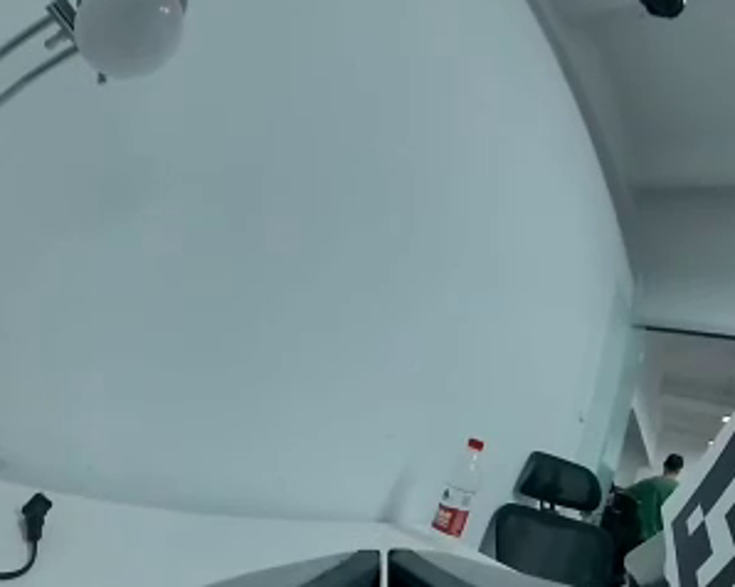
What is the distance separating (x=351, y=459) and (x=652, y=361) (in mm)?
3509

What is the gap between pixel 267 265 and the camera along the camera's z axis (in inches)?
20.05

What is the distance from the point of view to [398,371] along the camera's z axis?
0.684 metres

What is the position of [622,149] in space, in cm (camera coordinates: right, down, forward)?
(176.5, -108.9, 231.5)

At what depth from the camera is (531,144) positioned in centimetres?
105.9

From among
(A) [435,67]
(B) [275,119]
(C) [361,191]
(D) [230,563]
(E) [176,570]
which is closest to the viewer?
(E) [176,570]

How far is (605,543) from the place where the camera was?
3.335 ft

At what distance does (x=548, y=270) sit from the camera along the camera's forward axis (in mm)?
1149

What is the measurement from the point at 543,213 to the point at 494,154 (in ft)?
1.052

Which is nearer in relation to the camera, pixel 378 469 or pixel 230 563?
pixel 230 563

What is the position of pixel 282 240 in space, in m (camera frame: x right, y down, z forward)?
(-0.118, -0.076, 0.524)

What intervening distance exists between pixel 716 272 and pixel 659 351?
39.96 inches

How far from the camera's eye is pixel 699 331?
6.483 ft

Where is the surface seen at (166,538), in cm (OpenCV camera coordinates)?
(-21.7, 24.8, 31.0)

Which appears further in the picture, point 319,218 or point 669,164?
point 669,164

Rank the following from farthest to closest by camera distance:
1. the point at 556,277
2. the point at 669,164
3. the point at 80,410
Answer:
the point at 669,164 > the point at 556,277 > the point at 80,410

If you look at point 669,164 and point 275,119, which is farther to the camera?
point 669,164

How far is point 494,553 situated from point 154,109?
1331 millimetres

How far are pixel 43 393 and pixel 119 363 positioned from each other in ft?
0.299

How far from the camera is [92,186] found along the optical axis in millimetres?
365

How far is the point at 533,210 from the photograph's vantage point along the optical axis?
1063 mm

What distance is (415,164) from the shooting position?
0.709 m

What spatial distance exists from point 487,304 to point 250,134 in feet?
2.128
